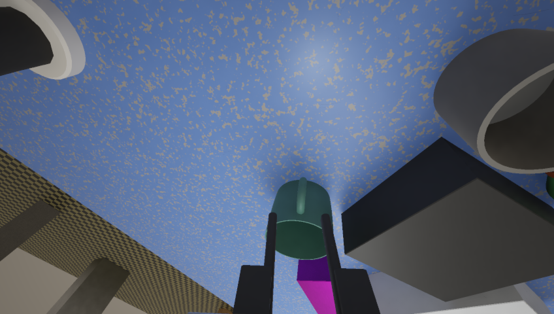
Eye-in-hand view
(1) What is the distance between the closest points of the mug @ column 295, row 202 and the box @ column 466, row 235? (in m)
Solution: 0.021
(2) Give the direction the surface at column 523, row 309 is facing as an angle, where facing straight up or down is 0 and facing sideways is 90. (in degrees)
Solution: 0
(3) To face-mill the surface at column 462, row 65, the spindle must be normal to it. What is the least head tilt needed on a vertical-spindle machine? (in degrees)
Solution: 89
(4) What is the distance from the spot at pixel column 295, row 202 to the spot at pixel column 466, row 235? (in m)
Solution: 0.182
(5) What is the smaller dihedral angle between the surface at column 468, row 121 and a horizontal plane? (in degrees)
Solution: 90
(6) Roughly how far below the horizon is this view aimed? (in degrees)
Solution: 52
